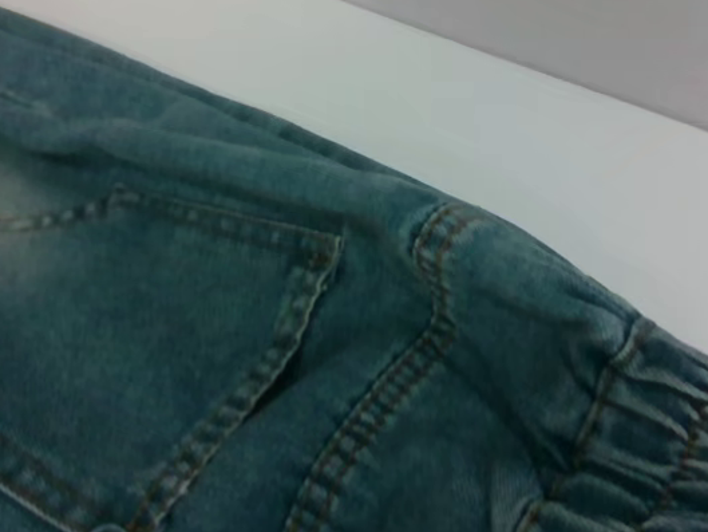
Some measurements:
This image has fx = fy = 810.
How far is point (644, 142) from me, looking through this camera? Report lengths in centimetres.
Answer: 31.7 centimetres.
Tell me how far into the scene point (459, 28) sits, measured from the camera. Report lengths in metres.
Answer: 0.352 metres.
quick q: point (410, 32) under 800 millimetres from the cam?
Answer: Yes.
